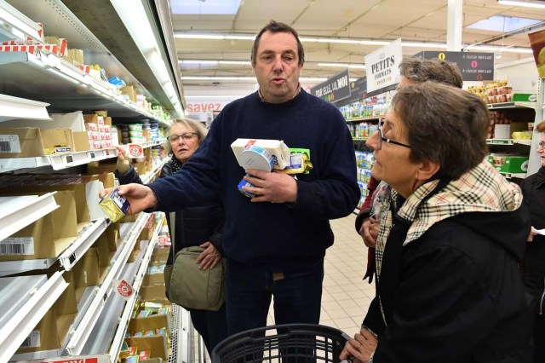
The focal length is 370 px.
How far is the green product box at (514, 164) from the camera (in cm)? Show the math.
Edge pixels: (501, 165), (527, 165)
Physical size ≈ 29.1 cm
Apparent size = 527 - 501 = 26 px
Distance from the camera = focal length · physical size / apparent size = 370 · 29.1 / 26 = 414.1 cm
